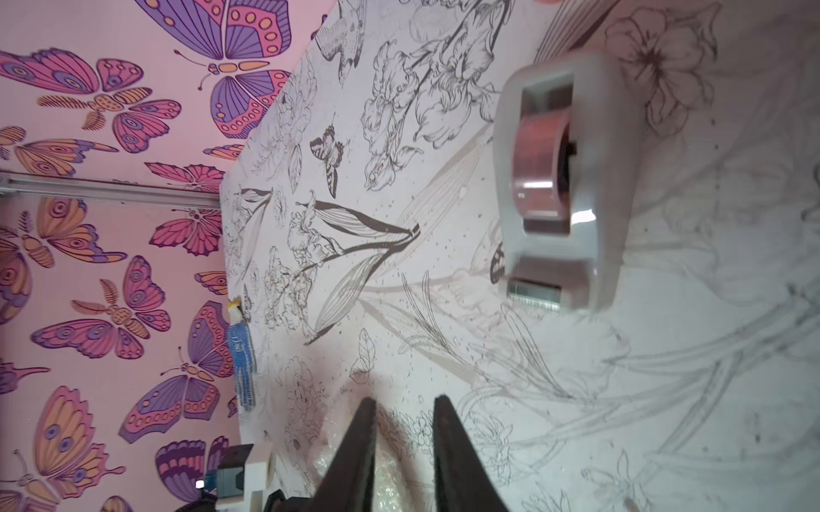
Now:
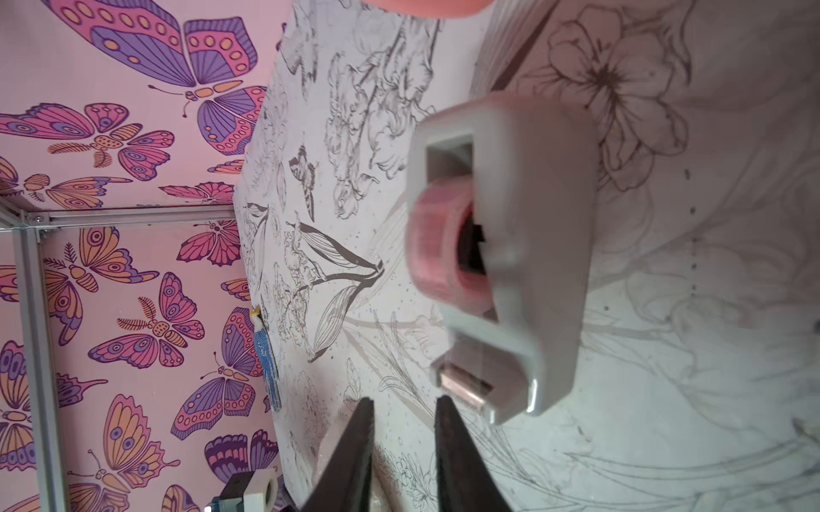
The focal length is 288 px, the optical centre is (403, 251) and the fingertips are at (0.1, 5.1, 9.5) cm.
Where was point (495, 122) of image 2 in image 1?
[592, 64]
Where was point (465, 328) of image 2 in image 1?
[530, 250]
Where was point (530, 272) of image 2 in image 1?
[606, 176]
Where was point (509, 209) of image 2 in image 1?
[603, 126]
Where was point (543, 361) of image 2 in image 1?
[603, 264]
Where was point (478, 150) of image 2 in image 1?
[577, 84]
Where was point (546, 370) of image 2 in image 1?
[603, 273]
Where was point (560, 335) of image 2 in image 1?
[613, 248]
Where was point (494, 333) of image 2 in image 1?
[561, 246]
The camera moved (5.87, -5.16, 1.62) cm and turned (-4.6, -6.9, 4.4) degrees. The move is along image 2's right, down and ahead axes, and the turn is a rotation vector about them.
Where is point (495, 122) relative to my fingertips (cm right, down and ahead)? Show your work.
Match in image 1: (592, 64)
Lens distortion: small
Corrected for the turn = (592, 64) rotated by (4.6, 6.9, -4.4) degrees = (642, -9)
Shift in x = 642 - 495 = 147 px
Pixels from centre = 642 - 403 = 239 px
Depth = (focal length · move right - pixels from centre · move ahead) / shift = (288 · 5.87 - 239 · 1.62) / 147 = (1690.56 - 387.18) / 147 = 1303.38 / 147 = 8.9 cm
Right of the camera ≈ 2.8 cm
Down from the camera ≈ -3.7 cm
From the fingertips = (right, down, depth) - fingertips = (2.8, -3.7, 8.9) - (0.1, 5.1, 9.5) = (2.7, -8.8, -0.6) cm
Between the fingers? no
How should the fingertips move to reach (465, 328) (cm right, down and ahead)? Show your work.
Match in image 1: (530, 250)
Lens distortion: small
Corrected for the turn = (530, 250) rotated by (4.6, 6.9, -4.4) degrees = (573, 214)
Shift in y = 214 - 328 = -114 px
Pixels from centre = 214 - 251 = -37 px
Depth = (focal length · move down - pixels from centre · move ahead) / shift = (288 · (-5.16) - (-37) · 1.62) / (-114) = (-1486.08 - (-59.94)) / (-114) = -1426.14 / (-114) = 12.5 cm
Right of the camera ≈ 2.7 cm
Down from the camera ≈ 3.1 cm
From the fingertips = (right, down, depth) - fingertips = (2.7, 3.1, 12.5) - (0.1, 5.1, 9.5) = (2.6, -2.0, 3.0) cm
Between the fingers? no
